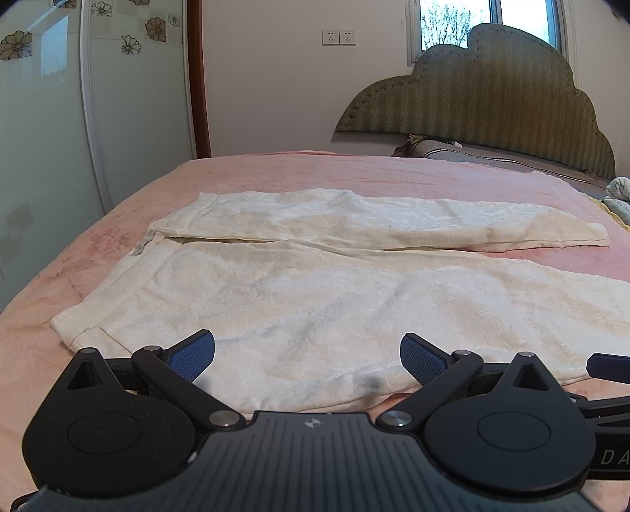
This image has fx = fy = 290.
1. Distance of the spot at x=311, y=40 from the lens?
Roughly 111.1 cm from the viewpoint.
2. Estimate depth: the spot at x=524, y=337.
The camera is 18.5 cm from the spot at x=524, y=337.
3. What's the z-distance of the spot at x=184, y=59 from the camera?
Estimated at 108.6 cm.
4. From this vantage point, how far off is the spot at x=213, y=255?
I'd estimate 28.4 cm.
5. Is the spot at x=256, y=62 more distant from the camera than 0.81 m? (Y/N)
Y
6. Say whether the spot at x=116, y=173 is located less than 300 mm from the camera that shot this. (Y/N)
N
